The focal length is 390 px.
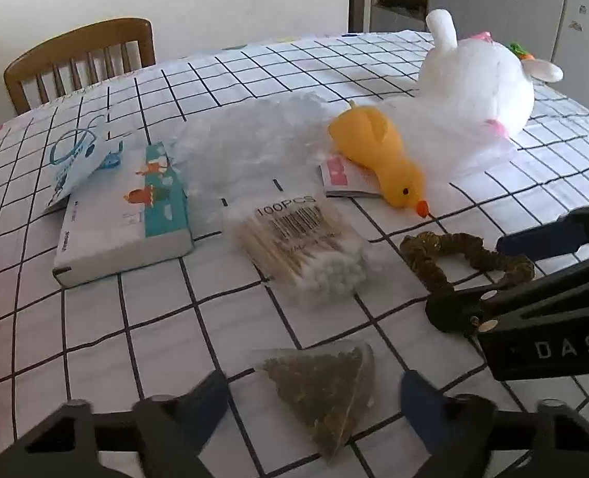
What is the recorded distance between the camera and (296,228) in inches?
7.73

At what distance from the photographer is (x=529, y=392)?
144mm

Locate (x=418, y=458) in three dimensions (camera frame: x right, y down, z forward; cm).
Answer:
(4.8, 8.5, 12.9)

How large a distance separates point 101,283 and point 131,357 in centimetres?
5.7

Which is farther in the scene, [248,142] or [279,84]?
[279,84]

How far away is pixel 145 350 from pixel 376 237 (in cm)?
13.9

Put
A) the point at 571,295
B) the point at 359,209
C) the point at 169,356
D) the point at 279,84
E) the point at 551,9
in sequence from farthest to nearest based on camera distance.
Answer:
the point at 551,9 > the point at 279,84 > the point at 359,209 > the point at 169,356 > the point at 571,295

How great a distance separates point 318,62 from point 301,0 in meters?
0.898

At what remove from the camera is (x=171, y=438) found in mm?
74

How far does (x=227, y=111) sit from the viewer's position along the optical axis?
0.338 m

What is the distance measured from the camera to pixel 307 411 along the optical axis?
0.137 meters

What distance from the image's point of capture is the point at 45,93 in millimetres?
899

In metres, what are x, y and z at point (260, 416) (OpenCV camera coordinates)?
(-0.015, 0.072, 0.146)

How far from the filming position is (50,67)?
840 mm

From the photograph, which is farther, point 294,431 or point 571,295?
point 294,431

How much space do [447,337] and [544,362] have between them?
0.081 m

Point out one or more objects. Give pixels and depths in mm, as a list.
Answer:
- wooden chair [80,54]: 849 mm
- tissue pack [127,220]: 209 mm
- yellow plush duck [381,158]: 248 mm
- white plush rabbit [479,81]: 271 mm
- brown scrunchie [425,259]: 185 mm

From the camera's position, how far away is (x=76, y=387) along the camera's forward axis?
0.508ft
